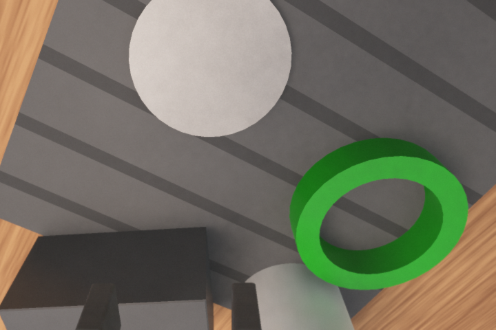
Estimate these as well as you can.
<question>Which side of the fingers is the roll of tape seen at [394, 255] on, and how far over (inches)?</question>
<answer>Right 5.5 inches.</answer>
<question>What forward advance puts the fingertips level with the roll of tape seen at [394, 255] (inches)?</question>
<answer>4.5 inches.</answer>
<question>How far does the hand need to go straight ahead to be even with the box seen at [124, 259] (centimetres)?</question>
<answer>9.5 centimetres.</answer>
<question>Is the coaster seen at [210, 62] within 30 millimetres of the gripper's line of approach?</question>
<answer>Nope.</answer>
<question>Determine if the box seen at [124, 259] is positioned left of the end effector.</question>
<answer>Yep.</answer>
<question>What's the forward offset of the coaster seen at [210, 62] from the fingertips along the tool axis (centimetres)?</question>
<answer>11.5 centimetres.</answer>
